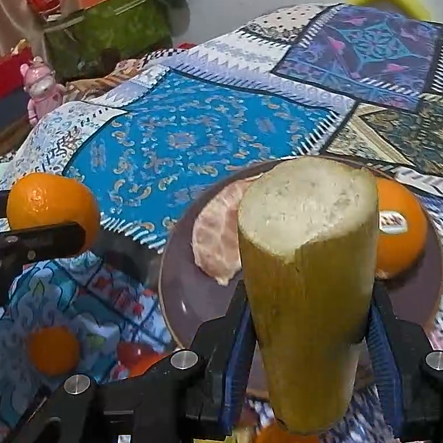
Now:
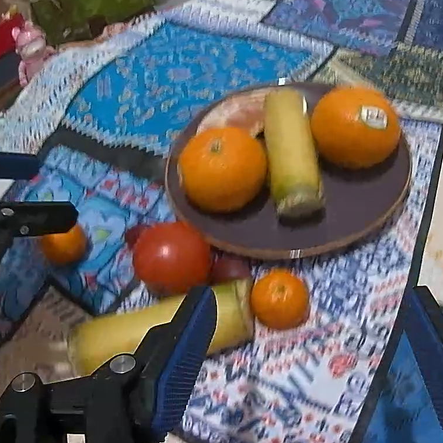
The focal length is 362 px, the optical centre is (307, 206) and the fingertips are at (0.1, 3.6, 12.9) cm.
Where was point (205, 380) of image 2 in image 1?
out of view
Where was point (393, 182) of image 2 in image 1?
[422, 293]
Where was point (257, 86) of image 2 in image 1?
[266, 160]
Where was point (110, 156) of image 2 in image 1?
[103, 245]
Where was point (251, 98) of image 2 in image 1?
[256, 183]
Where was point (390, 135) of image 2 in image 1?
[412, 238]
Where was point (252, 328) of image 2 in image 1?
out of view
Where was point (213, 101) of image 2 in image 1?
[216, 181]
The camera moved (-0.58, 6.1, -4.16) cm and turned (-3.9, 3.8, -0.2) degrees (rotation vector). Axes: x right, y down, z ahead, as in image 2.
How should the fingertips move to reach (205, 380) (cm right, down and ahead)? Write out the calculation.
Same point in image 1: out of view, so can't triangulate
Estimated depth ≈ 18.0 cm
Right of the camera ≈ -5.7 cm
Down from the camera ≈ 9.7 cm
Offset = (right, down, depth) − fingertips = (-5.7, 9.7, 18.0) − (0.1, 3.6, 12.9) = (-5.8, 6.1, 5.1) cm
Between the fingers? no
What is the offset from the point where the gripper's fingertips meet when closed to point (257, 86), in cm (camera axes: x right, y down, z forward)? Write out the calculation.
Same point in image 1: (266, 160)
Lens distortion: too large to triangulate
Estimated depth ≈ 33.6 cm
Right of the camera ≈ -4.9 cm
Down from the camera ≈ -11.6 cm
Offset = (right, down, depth) − fingertips = (-4.9, -11.6, 33.6) − (0.1, 3.6, 12.9) = (-5.0, -15.2, 20.7) cm
Between the fingers? no
